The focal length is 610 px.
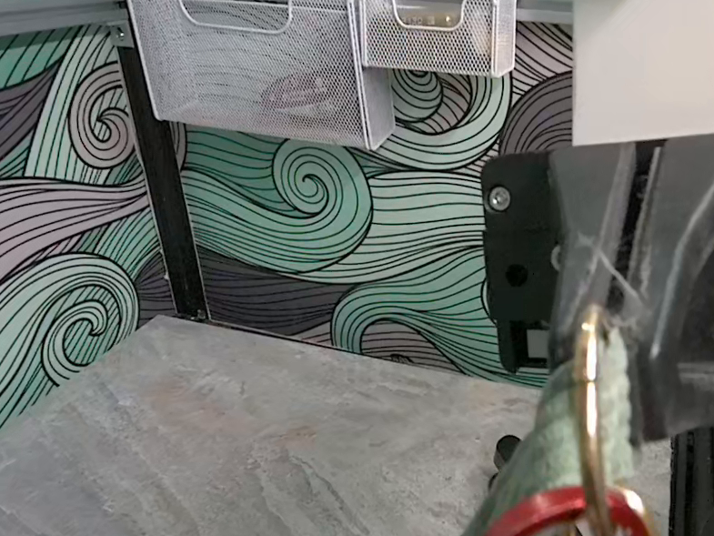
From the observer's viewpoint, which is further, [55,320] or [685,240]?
[55,320]

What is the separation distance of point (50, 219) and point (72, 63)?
169mm

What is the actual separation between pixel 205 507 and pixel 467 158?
42.8cm

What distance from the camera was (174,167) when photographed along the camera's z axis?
0.910 metres

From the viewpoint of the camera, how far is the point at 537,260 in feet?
0.556

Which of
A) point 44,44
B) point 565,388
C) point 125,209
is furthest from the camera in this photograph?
point 125,209

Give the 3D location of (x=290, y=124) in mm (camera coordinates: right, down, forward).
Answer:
(-62, -145, 701)

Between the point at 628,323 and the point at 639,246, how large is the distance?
21mm

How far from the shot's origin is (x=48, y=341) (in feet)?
2.728

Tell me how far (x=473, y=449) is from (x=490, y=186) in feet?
1.736

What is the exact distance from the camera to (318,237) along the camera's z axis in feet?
2.801

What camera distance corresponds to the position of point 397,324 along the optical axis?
853 mm

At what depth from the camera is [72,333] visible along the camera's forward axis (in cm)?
86.0

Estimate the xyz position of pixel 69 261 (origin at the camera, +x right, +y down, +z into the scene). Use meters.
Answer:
(-0.325, -0.007, 0.844)

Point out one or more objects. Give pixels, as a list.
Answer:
- gold ring (588, 413)

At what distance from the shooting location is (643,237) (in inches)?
4.18

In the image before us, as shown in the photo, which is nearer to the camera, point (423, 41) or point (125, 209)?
point (423, 41)

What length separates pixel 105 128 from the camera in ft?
2.789
